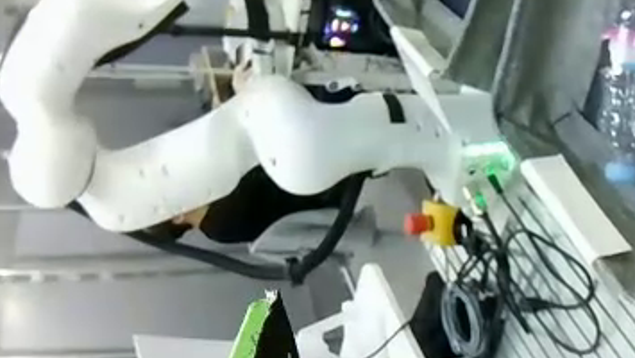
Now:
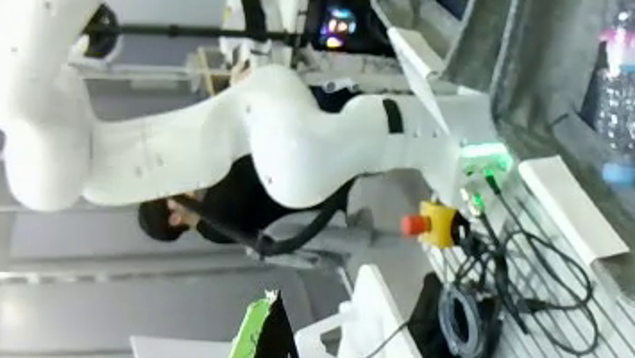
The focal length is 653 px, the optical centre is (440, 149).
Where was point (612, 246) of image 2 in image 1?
[614, 244]
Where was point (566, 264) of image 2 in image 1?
[568, 262]
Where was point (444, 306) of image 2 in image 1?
[446, 305]
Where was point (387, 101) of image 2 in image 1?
[389, 99]
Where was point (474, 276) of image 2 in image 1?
[477, 275]
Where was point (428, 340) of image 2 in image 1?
[430, 339]
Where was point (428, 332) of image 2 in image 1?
[430, 330]
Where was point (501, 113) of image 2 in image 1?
[503, 112]
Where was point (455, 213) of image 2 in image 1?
[457, 212]
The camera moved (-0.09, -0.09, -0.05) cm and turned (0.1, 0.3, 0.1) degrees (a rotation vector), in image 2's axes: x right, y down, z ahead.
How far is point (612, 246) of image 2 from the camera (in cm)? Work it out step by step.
Same point in image 1: (614, 244)
Lens distortion: small
Corrected for the turn = (614, 244) rotated by (-0.1, -0.3, -0.1) degrees = (611, 245)
Disparity in x = 611 − 612 = -1 px, too small to triangulate
Estimated depth ≈ 52.0 cm
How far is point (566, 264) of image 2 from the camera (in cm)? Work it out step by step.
Same point in image 1: (568, 262)
Lens distortion: small
Corrected for the turn = (568, 262) rotated by (-0.1, -0.3, -0.1) degrees = (565, 263)
Disparity in x = 565 − 566 = -1 px, too small to triangulate
Estimated depth ≈ 89.8 cm
